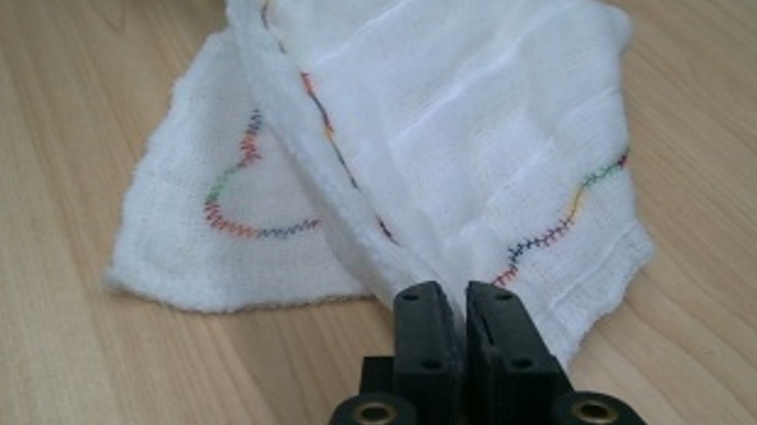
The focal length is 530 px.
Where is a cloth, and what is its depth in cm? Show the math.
Pixel: (438, 98)
Edge pixels: (167, 121), (631, 186)
Apparent span = √((631 - 167)² + (186 - 121)²) = 469 px
Real span ≈ 16.4 cm
Depth = focal length × real span / apparent span = 530 × 16.4 / 469 = 18.5 cm
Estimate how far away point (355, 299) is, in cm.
16.0
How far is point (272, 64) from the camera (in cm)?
18.5
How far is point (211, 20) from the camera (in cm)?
22.8
